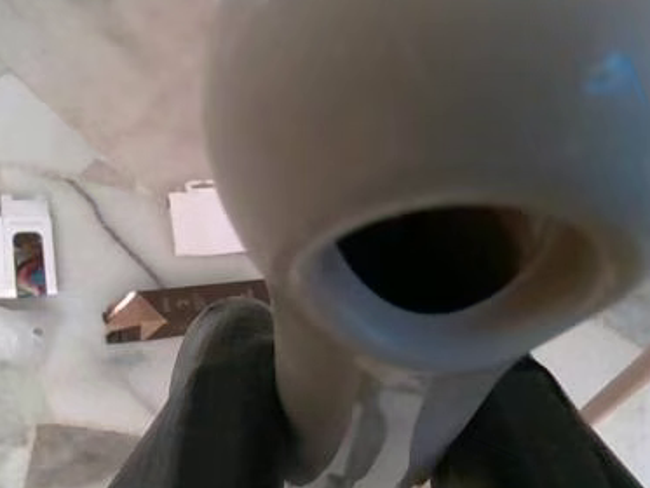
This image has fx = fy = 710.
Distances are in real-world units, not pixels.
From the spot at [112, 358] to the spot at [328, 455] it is 762 millimeters.
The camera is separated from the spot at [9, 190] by 854 millimeters.
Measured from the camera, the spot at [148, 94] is 967 millimeters away.
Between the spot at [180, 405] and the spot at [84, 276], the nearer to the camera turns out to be the spot at [180, 405].
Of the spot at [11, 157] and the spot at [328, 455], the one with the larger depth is the spot at [11, 157].
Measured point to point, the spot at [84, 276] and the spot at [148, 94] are 280 millimeters apart.
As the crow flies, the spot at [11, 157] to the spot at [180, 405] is 889 millimeters.
